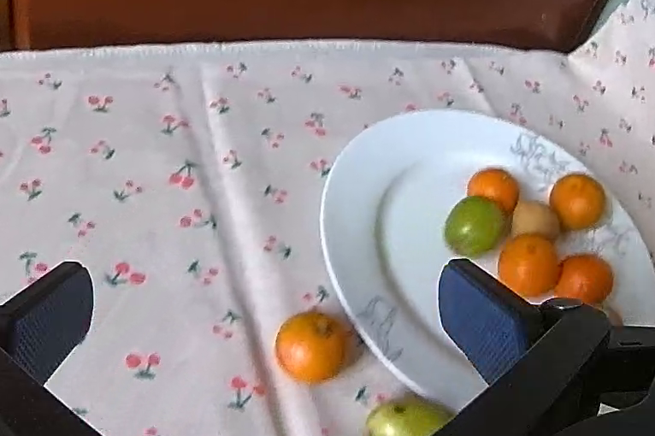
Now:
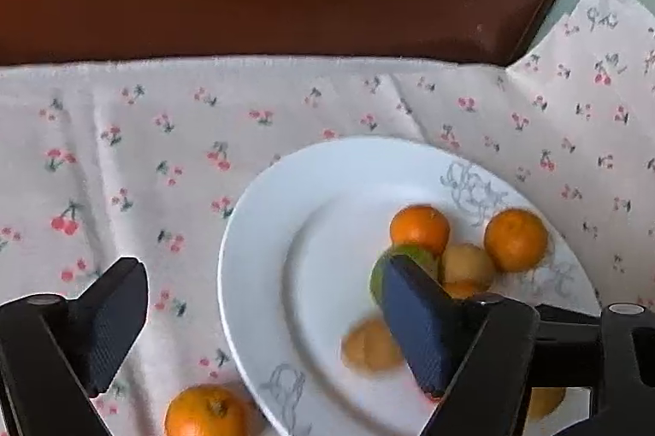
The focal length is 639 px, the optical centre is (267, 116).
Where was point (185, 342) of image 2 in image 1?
[291, 278]
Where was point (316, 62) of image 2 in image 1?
[398, 46]
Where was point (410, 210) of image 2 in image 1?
[485, 172]
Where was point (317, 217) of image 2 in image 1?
[403, 177]
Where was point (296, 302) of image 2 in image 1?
[387, 246]
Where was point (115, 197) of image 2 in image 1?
[225, 157]
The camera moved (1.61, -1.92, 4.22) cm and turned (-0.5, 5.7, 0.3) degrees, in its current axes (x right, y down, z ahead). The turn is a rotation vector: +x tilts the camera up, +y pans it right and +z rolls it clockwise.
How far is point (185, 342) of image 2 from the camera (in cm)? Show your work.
Same point in image 1: (291, 278)
Lens distortion: too large to triangulate
Depth by eye ≈ 24.9 cm
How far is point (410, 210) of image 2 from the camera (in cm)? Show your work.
Same point in image 1: (485, 172)
Lens distortion: too large to triangulate
Depth by eye ≈ 30.1 cm
